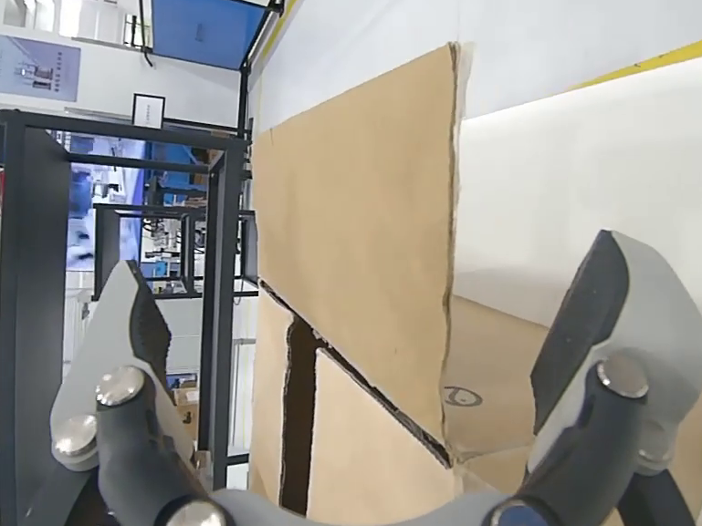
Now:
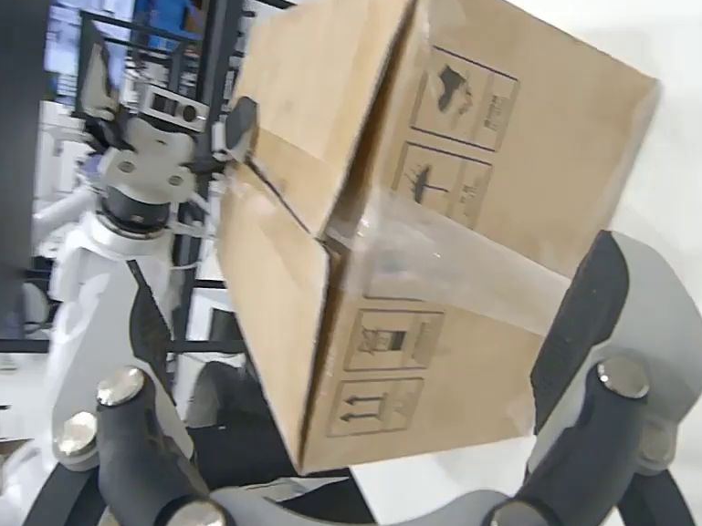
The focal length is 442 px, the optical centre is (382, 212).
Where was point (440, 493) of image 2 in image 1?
out of view
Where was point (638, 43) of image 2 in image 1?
hidden
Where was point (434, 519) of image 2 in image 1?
on the gripper
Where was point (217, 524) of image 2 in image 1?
on the gripper
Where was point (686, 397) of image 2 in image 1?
on the gripper
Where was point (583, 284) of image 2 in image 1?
on the gripper
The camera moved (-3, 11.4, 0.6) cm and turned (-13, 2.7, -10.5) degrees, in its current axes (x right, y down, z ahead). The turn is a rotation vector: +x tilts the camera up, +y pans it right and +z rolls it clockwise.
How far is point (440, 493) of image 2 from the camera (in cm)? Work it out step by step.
Match in image 1: out of view, so can't triangulate
Depth ~ 36.6 cm
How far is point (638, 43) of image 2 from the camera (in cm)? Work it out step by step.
Match in image 1: hidden, so can't triangulate
Depth ~ 24.2 cm
